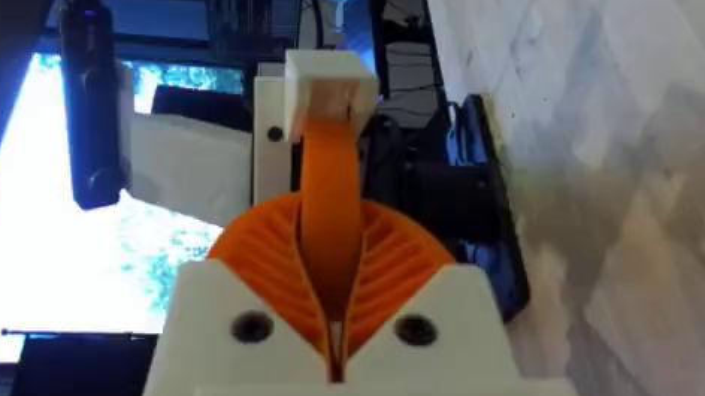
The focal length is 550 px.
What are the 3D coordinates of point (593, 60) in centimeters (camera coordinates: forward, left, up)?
(34.0, -14.7, 8.4)

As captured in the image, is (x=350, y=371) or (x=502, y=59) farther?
(x=502, y=59)

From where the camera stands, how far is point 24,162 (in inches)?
100.94

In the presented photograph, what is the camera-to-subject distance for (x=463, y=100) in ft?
1.810

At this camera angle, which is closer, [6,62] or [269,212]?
[269,212]

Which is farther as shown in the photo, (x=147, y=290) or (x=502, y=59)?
(x=147, y=290)

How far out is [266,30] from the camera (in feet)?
6.990

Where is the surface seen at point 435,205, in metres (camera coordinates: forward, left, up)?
(0.444, -0.066, -0.006)

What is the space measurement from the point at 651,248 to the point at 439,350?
21.9cm

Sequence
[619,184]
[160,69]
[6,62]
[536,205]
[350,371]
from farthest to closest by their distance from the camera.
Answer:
[160,69], [6,62], [536,205], [619,184], [350,371]

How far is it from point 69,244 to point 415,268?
267.4cm

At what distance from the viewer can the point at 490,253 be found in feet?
1.459

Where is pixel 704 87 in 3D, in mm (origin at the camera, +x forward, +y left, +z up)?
(257, -160, 51)

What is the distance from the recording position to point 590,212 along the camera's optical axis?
337 mm

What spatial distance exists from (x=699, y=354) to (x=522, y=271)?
158mm

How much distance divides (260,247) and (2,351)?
2.556m

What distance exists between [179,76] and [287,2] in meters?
1.426

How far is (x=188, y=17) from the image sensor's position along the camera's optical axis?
129.62 inches

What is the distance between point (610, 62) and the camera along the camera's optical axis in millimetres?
325

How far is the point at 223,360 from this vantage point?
0.106 m

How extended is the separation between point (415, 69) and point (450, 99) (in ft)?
6.009

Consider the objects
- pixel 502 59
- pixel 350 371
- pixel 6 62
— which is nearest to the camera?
pixel 350 371

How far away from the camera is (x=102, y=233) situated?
2520 mm
